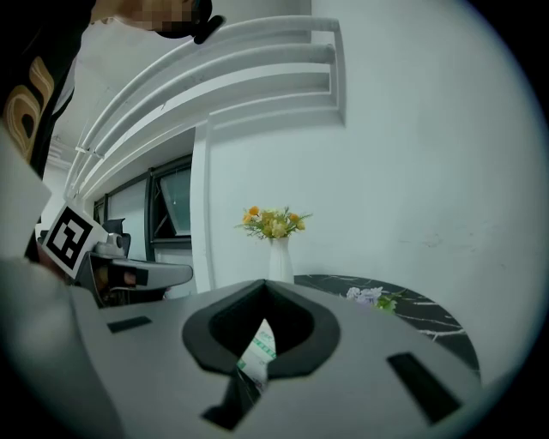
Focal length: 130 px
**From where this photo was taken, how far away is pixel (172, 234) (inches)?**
56.5in from the camera.

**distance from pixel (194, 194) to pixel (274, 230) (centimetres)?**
Roughly 65.7cm.

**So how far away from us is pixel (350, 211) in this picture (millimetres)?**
654mm, roughly.

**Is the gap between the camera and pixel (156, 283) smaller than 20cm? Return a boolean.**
True

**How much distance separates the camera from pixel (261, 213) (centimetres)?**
It's roughly 44.8cm from the lens.

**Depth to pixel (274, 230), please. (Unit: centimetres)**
The depth is 40.7cm.

